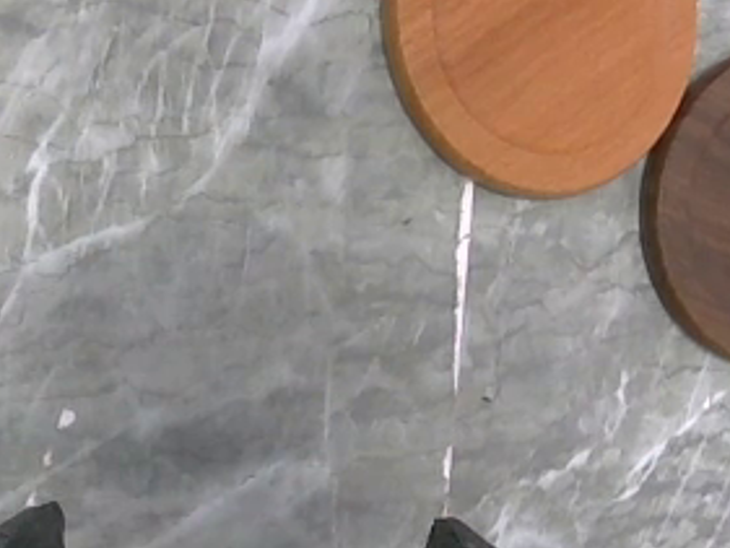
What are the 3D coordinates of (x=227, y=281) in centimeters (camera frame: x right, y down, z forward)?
(-3.3, 0.2, 24.5)

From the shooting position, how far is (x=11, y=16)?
0.22 meters

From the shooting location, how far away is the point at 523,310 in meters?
0.28

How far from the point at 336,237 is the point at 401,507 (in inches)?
2.86

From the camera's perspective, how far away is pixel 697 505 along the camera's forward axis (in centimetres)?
30.4

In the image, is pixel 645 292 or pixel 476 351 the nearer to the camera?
pixel 476 351

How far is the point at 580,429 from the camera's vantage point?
286mm

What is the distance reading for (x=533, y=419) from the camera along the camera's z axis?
280 millimetres

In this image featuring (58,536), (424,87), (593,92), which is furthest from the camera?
(593,92)

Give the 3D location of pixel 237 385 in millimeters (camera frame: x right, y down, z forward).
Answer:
(-31, 27, 246)

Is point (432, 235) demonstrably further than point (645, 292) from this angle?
No

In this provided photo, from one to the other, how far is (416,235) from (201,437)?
7.5 cm

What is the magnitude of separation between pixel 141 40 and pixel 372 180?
0.07 meters

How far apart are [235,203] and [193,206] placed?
0.01 metres

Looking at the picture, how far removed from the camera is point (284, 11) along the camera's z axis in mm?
249

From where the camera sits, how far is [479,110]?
264 mm

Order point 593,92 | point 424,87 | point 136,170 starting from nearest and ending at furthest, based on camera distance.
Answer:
point 136,170
point 424,87
point 593,92

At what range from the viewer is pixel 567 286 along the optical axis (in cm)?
28.3

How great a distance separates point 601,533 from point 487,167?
0.362ft

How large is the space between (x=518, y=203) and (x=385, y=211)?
3.8 cm

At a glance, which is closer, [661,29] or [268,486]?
[268,486]

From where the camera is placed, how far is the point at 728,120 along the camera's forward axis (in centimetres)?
29.5

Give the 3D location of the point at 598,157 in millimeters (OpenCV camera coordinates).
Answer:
(60, -30, 277)
